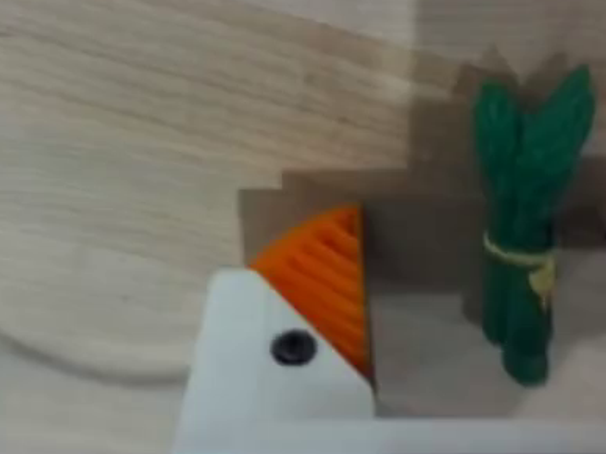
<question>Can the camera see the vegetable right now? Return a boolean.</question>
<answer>True</answer>
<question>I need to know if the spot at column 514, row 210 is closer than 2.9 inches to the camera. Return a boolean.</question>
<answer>False</answer>
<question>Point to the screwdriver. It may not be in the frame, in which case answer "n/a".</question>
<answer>n/a</answer>
